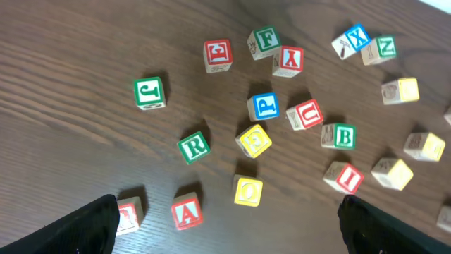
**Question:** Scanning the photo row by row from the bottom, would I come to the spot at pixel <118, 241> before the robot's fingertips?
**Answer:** yes

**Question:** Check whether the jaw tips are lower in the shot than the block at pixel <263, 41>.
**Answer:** yes

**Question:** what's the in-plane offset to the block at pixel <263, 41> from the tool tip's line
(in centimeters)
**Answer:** right: 4.6, up: 4.3

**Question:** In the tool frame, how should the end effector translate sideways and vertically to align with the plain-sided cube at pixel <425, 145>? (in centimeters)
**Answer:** right: 27.1, down: 8.7

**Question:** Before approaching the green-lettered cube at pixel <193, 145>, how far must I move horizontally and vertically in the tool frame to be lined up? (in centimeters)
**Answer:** left: 3.8, down: 6.1

